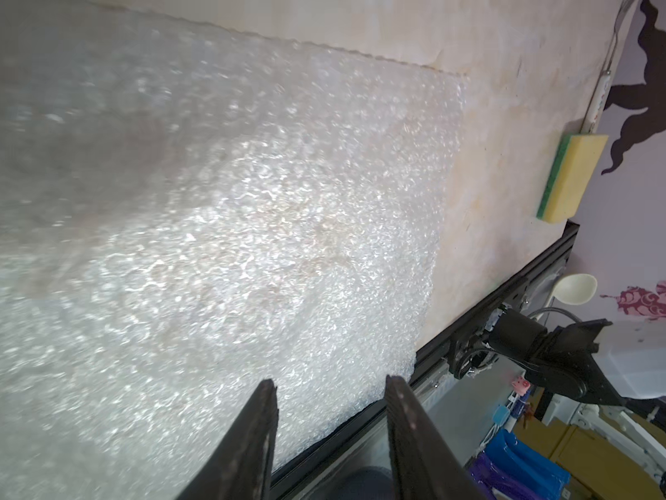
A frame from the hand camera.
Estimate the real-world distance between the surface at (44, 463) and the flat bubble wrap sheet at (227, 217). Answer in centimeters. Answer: ~15 cm
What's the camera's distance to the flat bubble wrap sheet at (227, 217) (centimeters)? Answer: ~15 cm
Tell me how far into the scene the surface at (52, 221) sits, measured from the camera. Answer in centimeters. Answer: ~11 cm
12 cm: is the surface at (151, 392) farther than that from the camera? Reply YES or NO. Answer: YES
